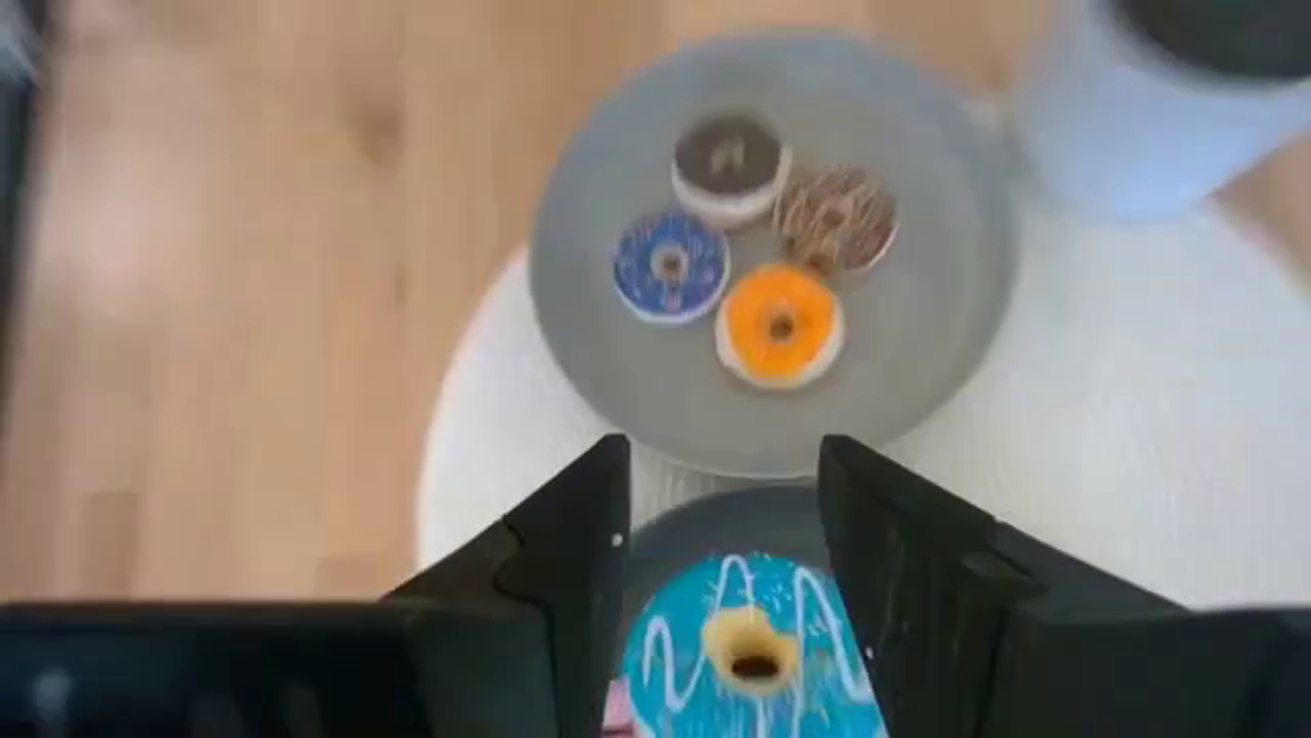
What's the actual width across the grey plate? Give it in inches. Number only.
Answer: 7.5
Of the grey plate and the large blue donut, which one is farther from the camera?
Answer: grey plate
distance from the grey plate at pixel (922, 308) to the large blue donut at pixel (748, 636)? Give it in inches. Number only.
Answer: 5.6
